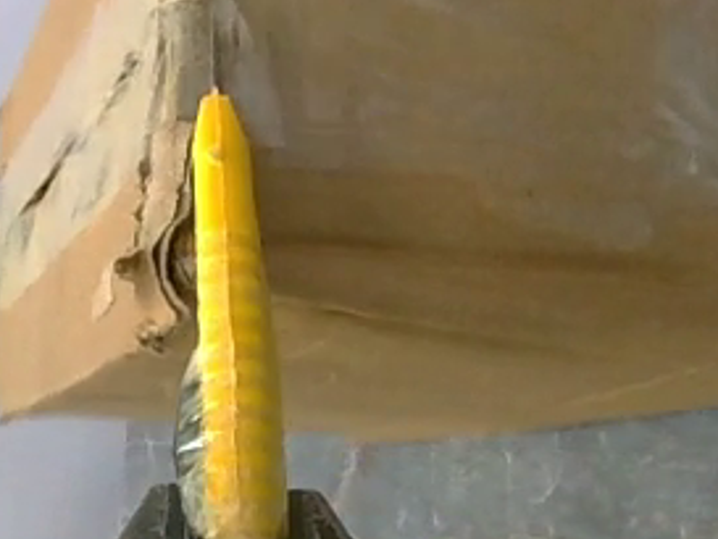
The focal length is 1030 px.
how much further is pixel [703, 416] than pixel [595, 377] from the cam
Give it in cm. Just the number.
5.0
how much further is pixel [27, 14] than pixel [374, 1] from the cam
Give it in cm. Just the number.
48.6
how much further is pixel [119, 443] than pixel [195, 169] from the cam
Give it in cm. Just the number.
55.8
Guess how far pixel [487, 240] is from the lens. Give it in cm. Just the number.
17.4
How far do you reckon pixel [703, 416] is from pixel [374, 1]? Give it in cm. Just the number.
14.1
